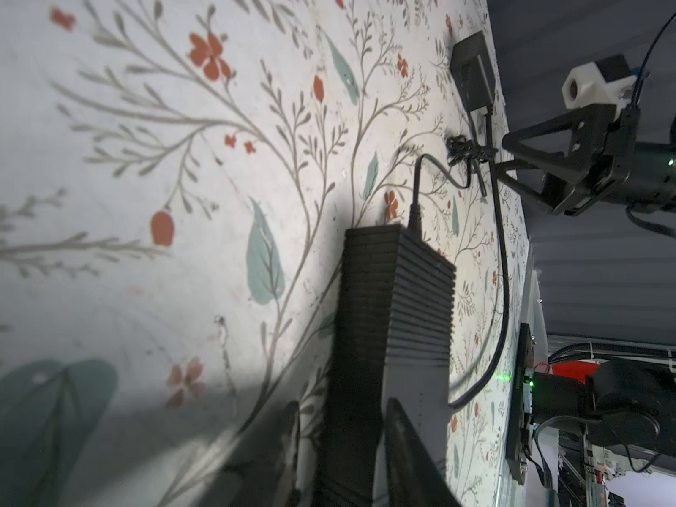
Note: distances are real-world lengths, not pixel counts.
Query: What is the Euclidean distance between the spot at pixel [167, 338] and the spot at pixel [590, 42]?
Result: 58.5 centimeters
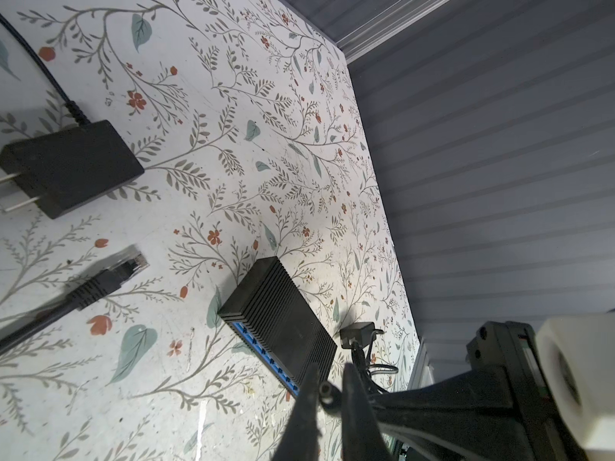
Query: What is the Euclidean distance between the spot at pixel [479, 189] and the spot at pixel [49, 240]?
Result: 65.8 centimeters
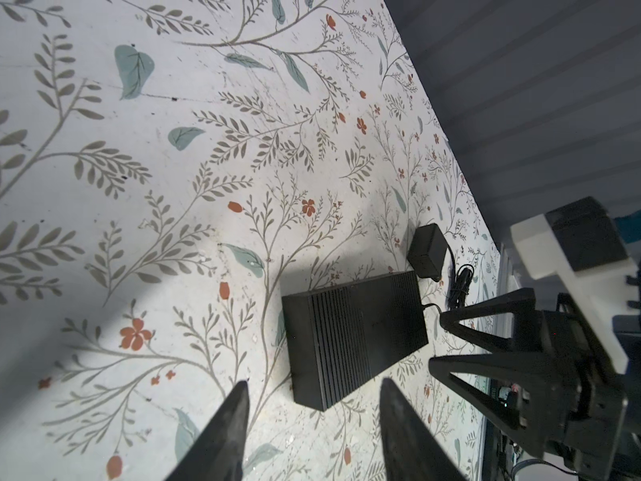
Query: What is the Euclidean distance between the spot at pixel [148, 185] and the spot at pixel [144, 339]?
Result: 7.4 centimeters
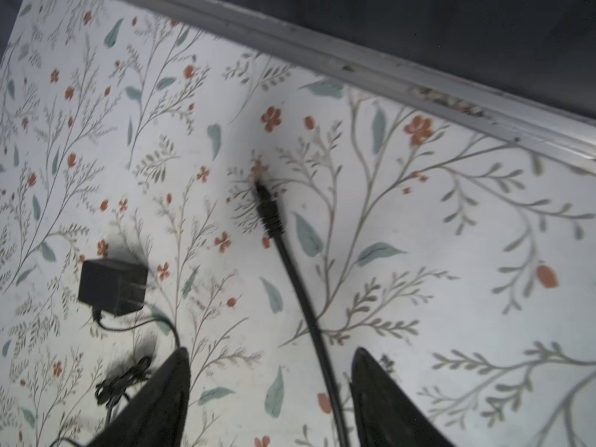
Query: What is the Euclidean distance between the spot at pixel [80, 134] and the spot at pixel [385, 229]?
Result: 30.9 centimeters
